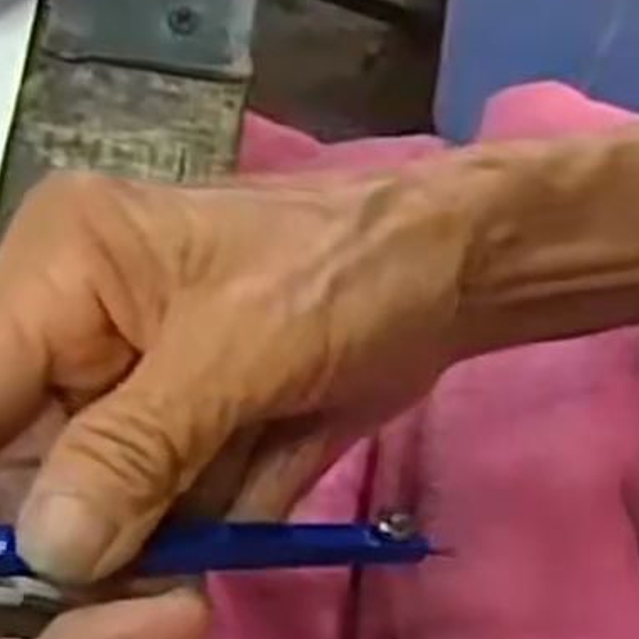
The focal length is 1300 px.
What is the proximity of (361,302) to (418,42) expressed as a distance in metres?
0.97

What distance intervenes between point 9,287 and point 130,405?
0.03 meters

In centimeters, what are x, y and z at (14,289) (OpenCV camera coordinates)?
(-5.2, -0.5, 21.8)

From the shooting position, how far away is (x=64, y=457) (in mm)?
214

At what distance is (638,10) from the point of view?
106.5 cm

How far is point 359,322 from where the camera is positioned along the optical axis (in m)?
0.22

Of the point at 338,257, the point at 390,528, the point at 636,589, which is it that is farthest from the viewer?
the point at 636,589

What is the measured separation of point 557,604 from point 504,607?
0.01 metres

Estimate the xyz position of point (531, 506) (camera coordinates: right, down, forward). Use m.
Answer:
(0.053, 0.047, 0.333)

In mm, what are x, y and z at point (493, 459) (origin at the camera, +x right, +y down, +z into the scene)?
(45, 37, 345)

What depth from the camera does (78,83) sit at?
1.061 feet

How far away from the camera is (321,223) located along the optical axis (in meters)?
0.23

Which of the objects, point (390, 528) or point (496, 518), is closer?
point (390, 528)

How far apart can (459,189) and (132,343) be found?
0.07m

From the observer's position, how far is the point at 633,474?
34.2cm

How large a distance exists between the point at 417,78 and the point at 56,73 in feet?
2.83

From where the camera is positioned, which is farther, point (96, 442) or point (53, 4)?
point (53, 4)

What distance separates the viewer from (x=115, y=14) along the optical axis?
32.7 cm

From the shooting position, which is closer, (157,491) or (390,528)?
(157,491)

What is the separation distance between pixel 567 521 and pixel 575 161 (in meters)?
0.10

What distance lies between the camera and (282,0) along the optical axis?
3.981ft

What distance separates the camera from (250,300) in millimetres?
213

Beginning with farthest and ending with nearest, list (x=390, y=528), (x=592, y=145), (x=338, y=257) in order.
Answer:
1. (x=592, y=145)
2. (x=390, y=528)
3. (x=338, y=257)
